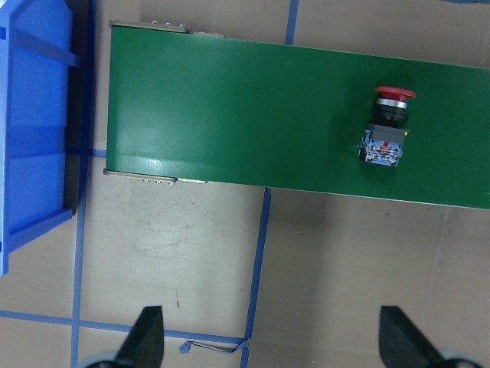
1. The red cap, left of the hand or right of it?
[A] left
[B] right
B
2. In the wrist image, what vertical offset does the red cap have from the end effector's pointing axis?
[A] 0.13 m down
[B] 0.13 m up
B
